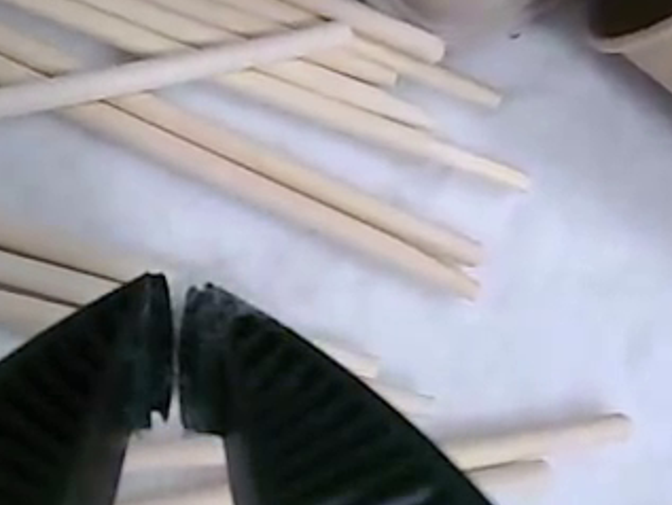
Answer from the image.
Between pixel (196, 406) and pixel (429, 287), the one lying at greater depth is pixel (429, 287).
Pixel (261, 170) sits nineteen centimetres from the camera.
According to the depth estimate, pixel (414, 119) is twenty centimetres from the camera.
